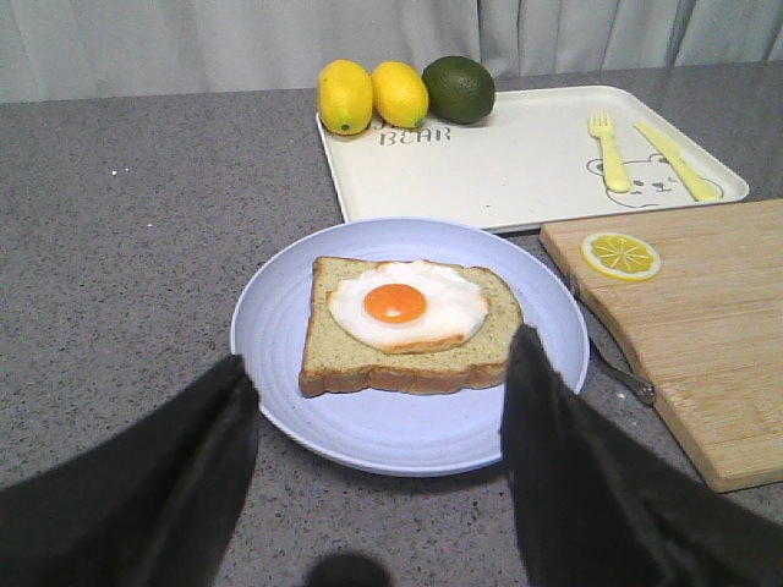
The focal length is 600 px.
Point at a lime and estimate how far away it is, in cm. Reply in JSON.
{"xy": [460, 86], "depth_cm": 63.8}
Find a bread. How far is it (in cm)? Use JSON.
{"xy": [338, 363], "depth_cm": 36.3}
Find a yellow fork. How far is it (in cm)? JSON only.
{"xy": [602, 127], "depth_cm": 66.1}
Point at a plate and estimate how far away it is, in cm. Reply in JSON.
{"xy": [387, 433], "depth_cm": 35.1}
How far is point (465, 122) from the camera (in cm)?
66.5
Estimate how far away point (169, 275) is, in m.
0.46
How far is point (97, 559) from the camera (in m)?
0.06
